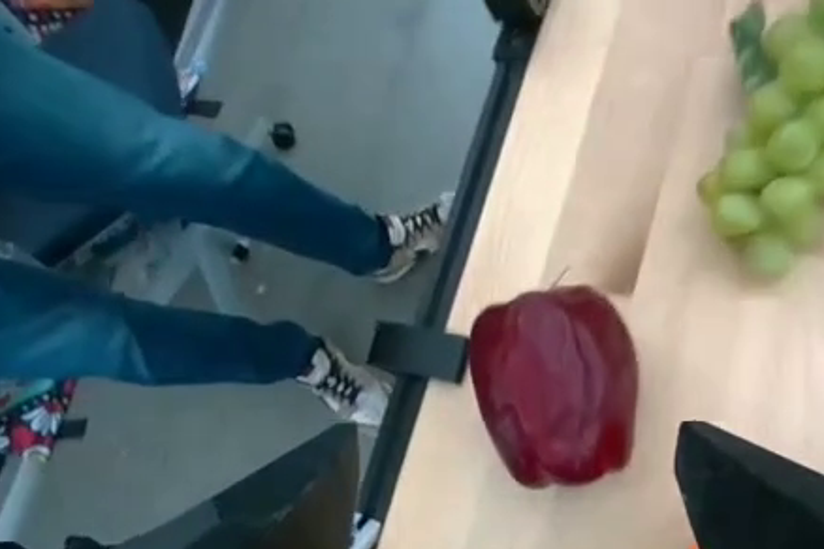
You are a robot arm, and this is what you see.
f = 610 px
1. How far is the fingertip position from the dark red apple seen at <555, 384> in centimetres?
12.7 cm
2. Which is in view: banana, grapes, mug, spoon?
Grapes
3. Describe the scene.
A dark red apple sits near the edge of a light wooden table, with a bunch of green grapes further along. Beyond the table edge, a person's legs in jeans and sneakers are visible above a grey floor. Dark gripper fingers show at the bottom of the view.
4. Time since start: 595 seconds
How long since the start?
It has been 595 seconds since the start.
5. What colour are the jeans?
Blue
